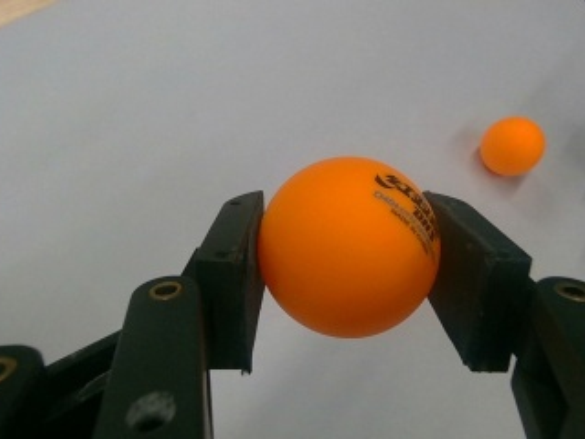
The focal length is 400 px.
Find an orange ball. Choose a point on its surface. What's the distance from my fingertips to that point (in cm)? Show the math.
Where the fingertips would meet: pixel (337, 226), depth: about 11.2 cm
Orange ball: pixel (512, 141), depth: about 25.9 cm
Ahead = object depth - fingertip depth = 25.9 - 11.2 = 14.7 cm
Right of the fingertips: about 12.9 cm
Down from the fingertips: about -5.3 cm
Straight-line distance = sqrt(ahead^2 + right^2 + down^2) = sqrt(14.7^2 + 12.9^2 + (-5.3)^2) = 20.3 cm
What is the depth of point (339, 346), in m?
0.214
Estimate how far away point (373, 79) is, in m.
0.303
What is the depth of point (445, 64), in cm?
32.7
